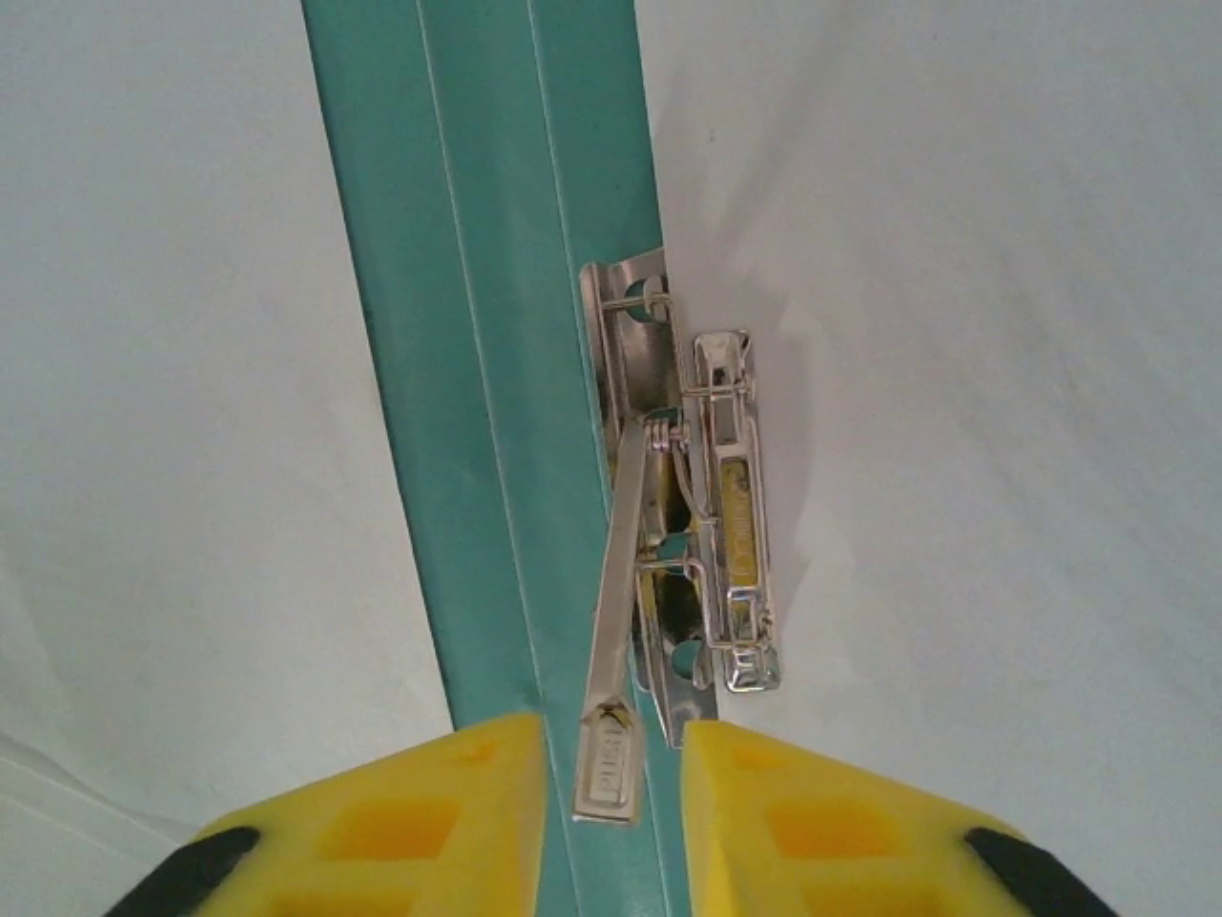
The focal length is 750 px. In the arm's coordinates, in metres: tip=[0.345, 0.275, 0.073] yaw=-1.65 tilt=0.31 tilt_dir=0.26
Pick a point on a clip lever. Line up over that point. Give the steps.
Clip lever: at (623, 554)
Going straight down, the gripper lands at: (620, 734)
Gap right in the picture ~ -0.002 m
Gap up in the picture ~ 0.018 m
Picture right, in the arm's axes = (cos(yaw), sin(yaw)) = (cos(-1.65), sin(-1.65)) = (-0.079, -0.997)
Picture up, in the arm's axes = (-sin(yaw), cos(yaw)) = (0.997, -0.079)
Move = gap right * picture right + gap up * picture up = -0.002 * (-0.079, -0.997) + 0.018 * (0.997, -0.079) = (0.018, 0.001) m
Goal = tip + move = (0.345, 0.275) + (0.018, 0.001) = (0.363, 0.276) m
Length of the move = sqrt(0.018**2 + 0.001**2) = 0.018 m
Lined up to begin with (within 0.02 m)? 0.018 < 0.02, so yes
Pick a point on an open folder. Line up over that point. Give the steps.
Open folder: at (459, 287)
Going straight down, the gripper lands at: (620, 734)
Gap right in the picture ~ -0.036 m
Gap up in the picture ~ 0.062 m
Picture right, in the arm's axes = (cos(yaw), sin(yaw)) = (cos(-1.65), sin(-1.65)) = (-0.079, -0.997)
Picture up, in the arm's axes = (-sin(yaw), cos(yaw)) = (0.997, -0.079)
Move = gap right * picture right + gap up * picture up = -0.036 * (-0.079, -0.997) + 0.062 * (0.997, -0.079) = (0.065, 0.031) m
Goal = tip + move = (0.345, 0.275) + (0.065, 0.031) = (0.410, 0.306) m
Length of the move = sqrt(0.065**2 + 0.031**2) = 0.072 m
Lined up to begin with (within 0.02 m)? 0.072 >= 0.02, so no
